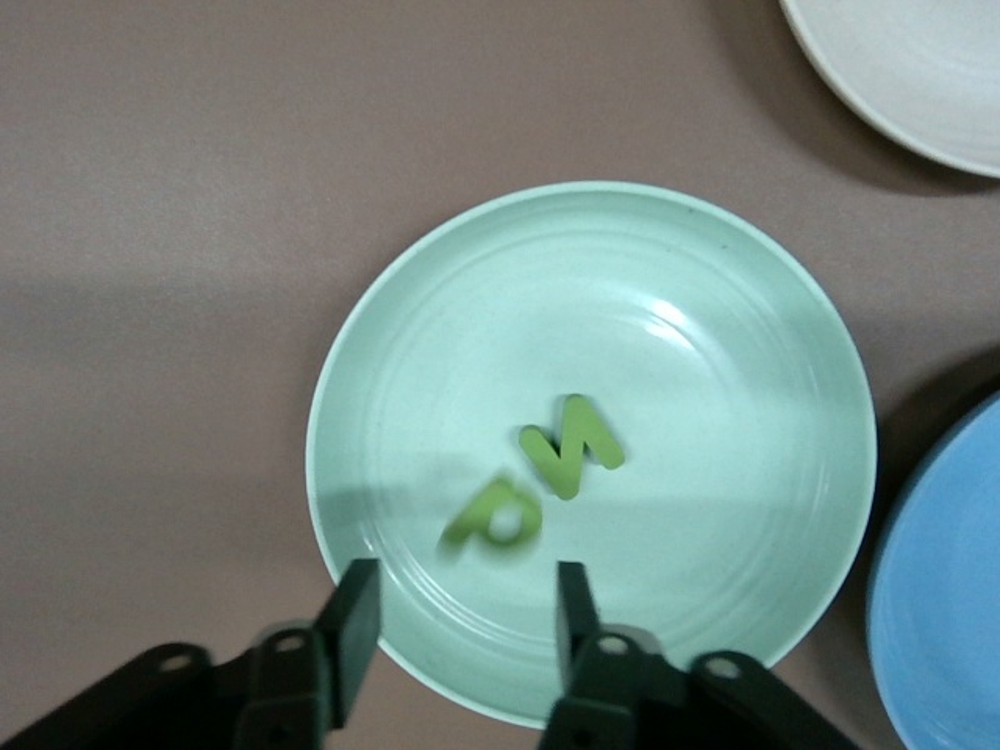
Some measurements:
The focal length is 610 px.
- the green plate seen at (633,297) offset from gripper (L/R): 2.2 inches right
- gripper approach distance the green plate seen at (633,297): 2.5 inches
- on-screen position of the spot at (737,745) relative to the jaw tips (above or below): below
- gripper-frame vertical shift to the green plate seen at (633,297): 3.4 inches up
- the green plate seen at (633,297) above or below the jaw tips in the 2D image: above
